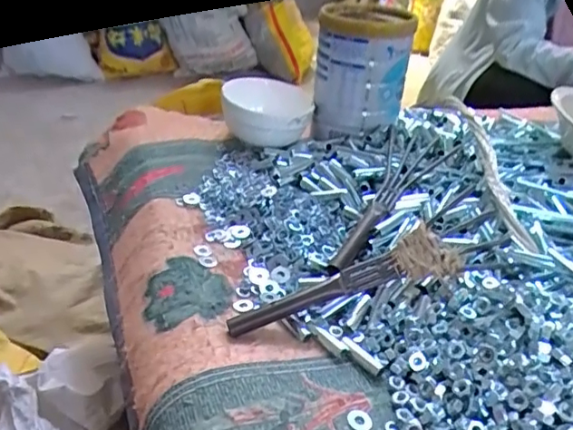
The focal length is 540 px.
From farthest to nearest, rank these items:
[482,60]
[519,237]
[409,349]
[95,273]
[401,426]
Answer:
[482,60] > [95,273] > [519,237] > [409,349] > [401,426]

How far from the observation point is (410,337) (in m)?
0.457

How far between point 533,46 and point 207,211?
0.956 metres

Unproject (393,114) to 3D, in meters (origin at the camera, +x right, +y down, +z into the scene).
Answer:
(0.152, -0.141, 0.774)

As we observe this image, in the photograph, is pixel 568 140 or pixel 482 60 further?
pixel 482 60

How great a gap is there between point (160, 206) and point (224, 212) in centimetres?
7.2

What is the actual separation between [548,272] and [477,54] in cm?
103.7

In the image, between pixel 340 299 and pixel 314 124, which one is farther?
pixel 314 124

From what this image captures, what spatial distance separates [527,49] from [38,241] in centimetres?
117.8

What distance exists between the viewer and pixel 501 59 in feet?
4.193

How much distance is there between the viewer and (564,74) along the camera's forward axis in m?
1.182

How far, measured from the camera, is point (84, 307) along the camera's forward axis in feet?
3.410

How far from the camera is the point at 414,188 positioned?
63.9 centimetres

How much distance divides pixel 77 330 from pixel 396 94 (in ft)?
2.430

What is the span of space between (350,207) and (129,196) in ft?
0.875

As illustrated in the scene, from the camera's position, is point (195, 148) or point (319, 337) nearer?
point (319, 337)

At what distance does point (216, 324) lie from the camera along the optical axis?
0.461m

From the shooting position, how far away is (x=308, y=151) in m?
0.729

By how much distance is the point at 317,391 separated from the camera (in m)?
0.417

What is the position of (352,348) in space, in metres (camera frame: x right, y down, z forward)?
(0.056, 0.115, 0.464)

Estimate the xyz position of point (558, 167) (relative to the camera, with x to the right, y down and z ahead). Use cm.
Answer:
(35.7, -6.2, 72.4)

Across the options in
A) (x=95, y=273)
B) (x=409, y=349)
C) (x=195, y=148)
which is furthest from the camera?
(x=95, y=273)

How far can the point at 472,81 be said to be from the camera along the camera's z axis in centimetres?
141.0
